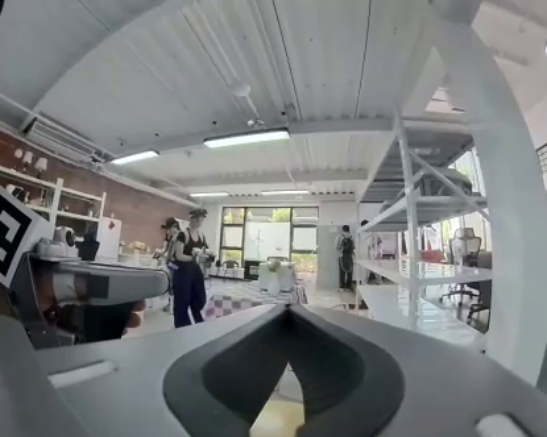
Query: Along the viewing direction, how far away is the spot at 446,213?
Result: around 1.12 m
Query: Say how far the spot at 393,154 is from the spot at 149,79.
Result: around 2.59 m
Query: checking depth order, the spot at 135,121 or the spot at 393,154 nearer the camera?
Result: the spot at 393,154
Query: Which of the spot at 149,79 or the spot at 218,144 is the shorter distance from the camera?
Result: the spot at 149,79
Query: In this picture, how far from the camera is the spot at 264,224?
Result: around 4.64 m
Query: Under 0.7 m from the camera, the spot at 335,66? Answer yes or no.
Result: no
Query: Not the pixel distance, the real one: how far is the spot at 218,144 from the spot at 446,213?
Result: around 2.63 m
